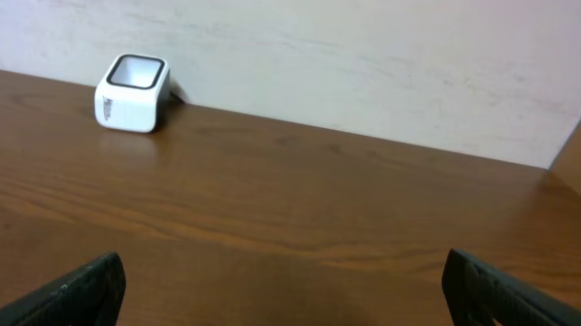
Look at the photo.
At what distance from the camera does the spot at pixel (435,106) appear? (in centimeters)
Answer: 59.8 cm
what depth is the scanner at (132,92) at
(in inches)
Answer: 17.6 in
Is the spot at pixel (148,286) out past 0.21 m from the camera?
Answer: yes
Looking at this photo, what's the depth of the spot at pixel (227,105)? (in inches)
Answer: 23.8 in
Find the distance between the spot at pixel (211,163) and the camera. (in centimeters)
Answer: 44.0 cm
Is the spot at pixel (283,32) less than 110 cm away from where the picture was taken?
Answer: yes
